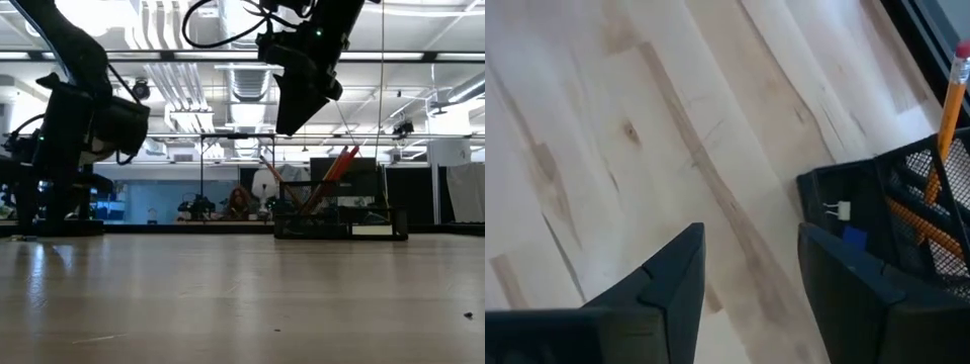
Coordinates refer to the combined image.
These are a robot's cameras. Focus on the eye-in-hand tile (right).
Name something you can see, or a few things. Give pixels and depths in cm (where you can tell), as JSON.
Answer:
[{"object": "black mesh organizer", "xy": [911, 238]}, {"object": "small white clip", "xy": [838, 210], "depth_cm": 27.4}]

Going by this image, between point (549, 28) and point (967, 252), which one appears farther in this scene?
point (549, 28)

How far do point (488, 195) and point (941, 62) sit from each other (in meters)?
0.404

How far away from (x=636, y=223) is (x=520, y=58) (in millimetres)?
162

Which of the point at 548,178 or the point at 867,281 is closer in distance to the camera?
the point at 867,281

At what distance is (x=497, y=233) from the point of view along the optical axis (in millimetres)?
236

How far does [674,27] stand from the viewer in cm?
28.7

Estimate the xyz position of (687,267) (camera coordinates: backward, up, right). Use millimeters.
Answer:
(-74, -19, -9)

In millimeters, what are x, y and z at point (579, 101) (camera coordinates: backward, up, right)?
(-262, 64, -118)

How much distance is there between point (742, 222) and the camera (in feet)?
0.877

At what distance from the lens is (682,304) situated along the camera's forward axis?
0.070m

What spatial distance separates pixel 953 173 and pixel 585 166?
0.329m

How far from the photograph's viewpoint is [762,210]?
272mm

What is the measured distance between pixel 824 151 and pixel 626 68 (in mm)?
185

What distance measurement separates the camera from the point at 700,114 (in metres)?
0.278

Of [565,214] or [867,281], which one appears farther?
[565,214]

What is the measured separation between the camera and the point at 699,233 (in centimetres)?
9.7

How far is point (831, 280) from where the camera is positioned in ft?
0.267
